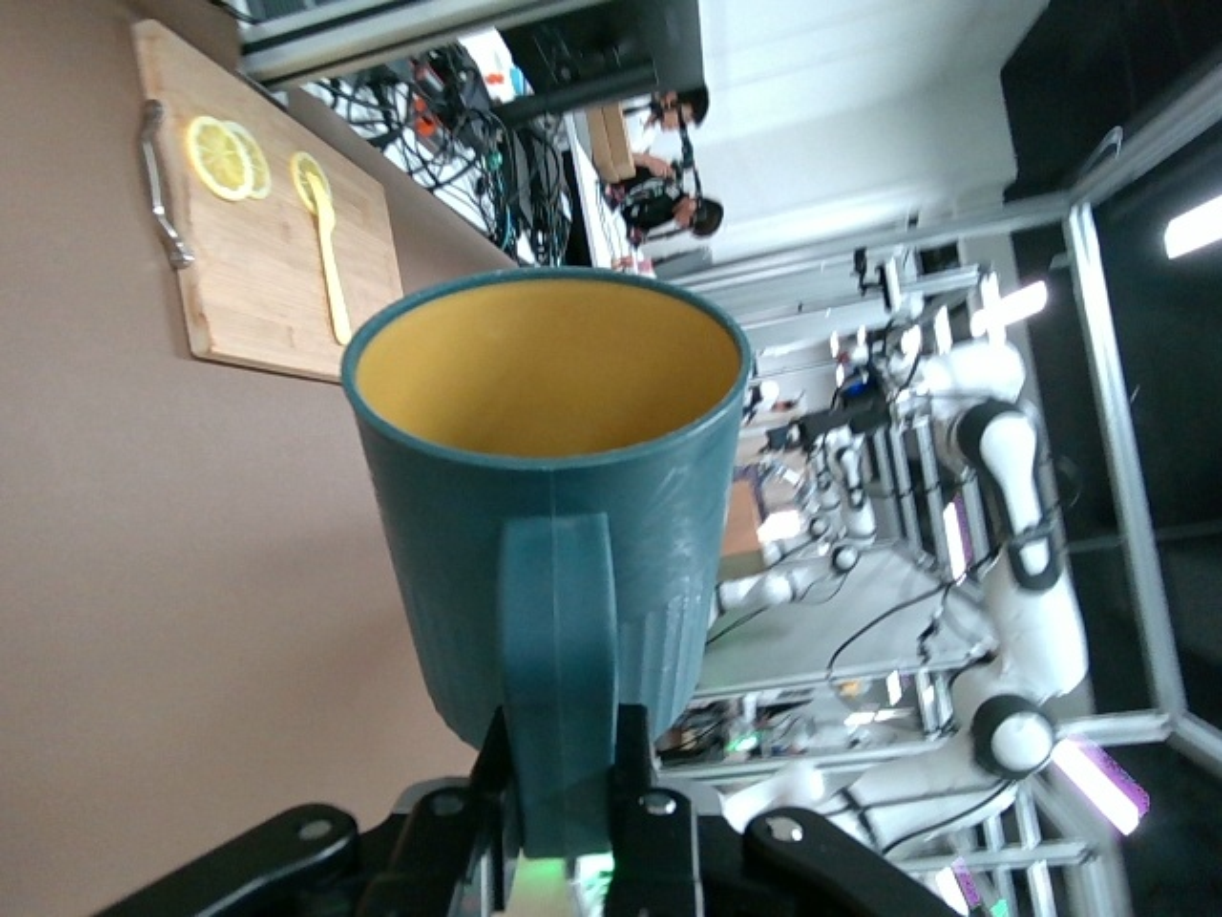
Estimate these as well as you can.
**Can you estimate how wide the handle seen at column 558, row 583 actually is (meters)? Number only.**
0.017

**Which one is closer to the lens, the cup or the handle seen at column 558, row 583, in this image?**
handle

